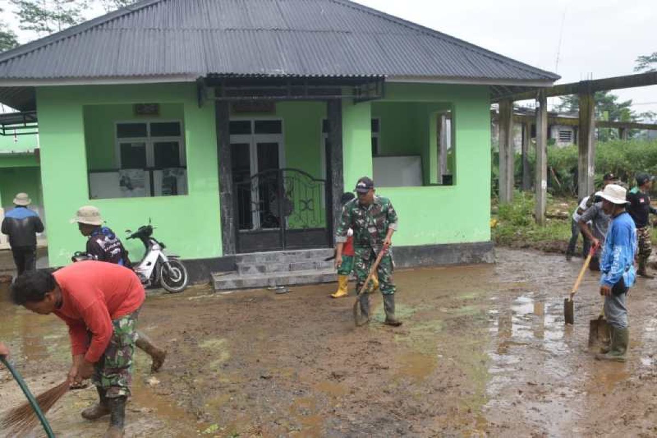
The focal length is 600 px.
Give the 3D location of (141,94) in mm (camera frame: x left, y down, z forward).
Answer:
(2987, -1990, 9508)

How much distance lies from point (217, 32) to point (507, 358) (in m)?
7.58

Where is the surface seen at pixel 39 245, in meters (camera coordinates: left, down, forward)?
(7.63, 0.69, 15.70)

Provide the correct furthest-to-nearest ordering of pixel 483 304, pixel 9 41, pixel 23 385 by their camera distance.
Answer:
pixel 9 41 → pixel 483 304 → pixel 23 385

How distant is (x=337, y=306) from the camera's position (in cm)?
794

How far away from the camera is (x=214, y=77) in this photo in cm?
869

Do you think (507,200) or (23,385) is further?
(507,200)

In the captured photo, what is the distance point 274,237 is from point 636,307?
18.3 feet

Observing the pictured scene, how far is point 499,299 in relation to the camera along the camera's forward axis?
810 cm

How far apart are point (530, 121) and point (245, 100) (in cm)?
1370

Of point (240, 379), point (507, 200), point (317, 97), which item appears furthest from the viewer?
point (507, 200)

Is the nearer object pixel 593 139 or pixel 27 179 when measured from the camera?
pixel 593 139

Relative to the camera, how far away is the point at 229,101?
9.27m

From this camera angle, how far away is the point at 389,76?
9578mm

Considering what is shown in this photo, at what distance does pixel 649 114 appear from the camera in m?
55.8

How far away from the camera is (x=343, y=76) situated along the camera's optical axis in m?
9.07

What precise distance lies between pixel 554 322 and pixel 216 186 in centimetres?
563

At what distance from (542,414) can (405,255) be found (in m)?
6.22

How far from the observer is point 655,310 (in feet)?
23.6

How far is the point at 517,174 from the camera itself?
2398cm

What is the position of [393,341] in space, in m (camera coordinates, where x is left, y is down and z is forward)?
(-0.69, 1.29, 6.26)

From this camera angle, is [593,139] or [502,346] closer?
[502,346]

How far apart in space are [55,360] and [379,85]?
6537 mm
